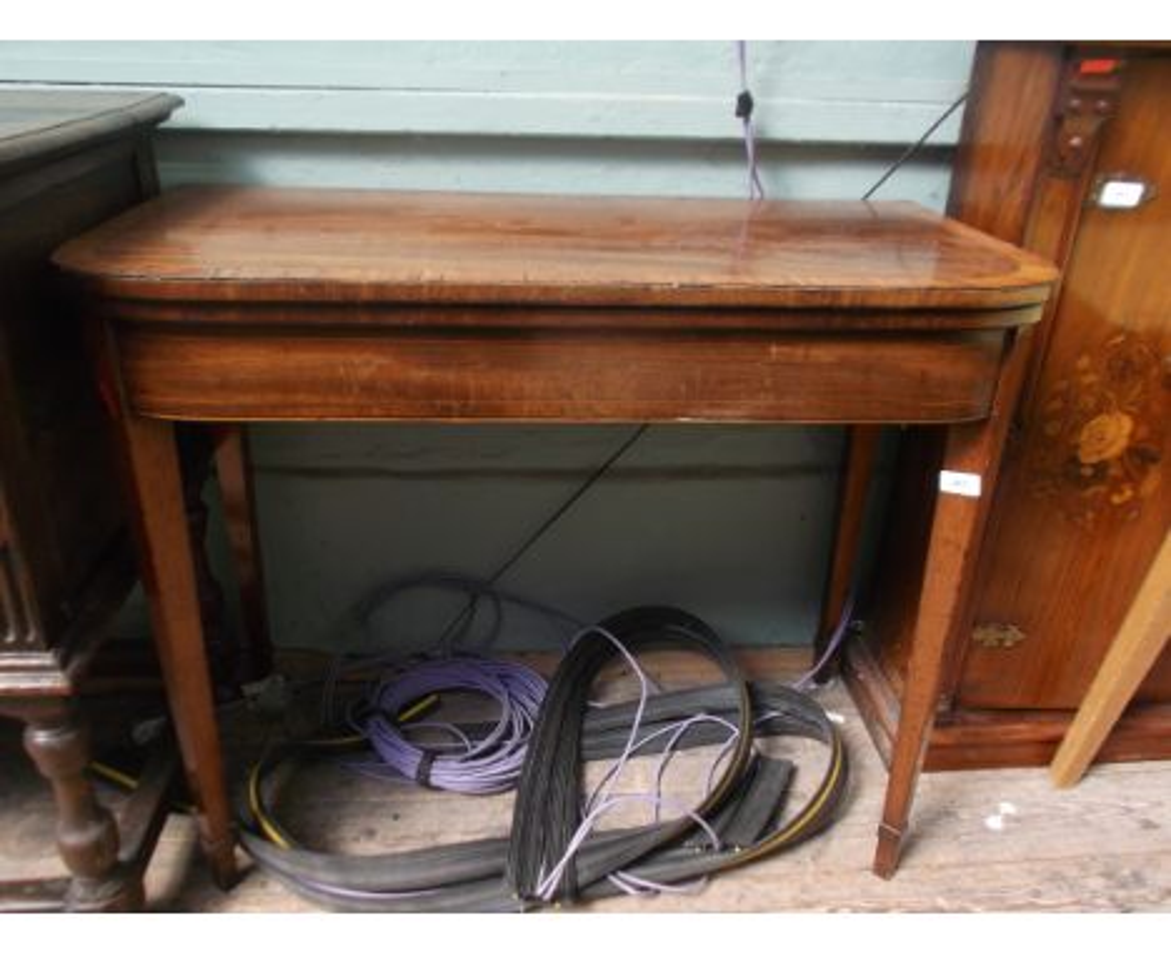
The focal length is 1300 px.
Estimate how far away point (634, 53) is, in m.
1.507
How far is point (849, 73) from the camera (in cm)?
152.6
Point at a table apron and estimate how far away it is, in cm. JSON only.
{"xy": [551, 374], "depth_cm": 115.6}
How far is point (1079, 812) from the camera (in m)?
1.573
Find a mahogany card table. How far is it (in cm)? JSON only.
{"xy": [551, 361], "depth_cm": 115.2}
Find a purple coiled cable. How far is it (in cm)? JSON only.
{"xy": [474, 757], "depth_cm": 159.7}
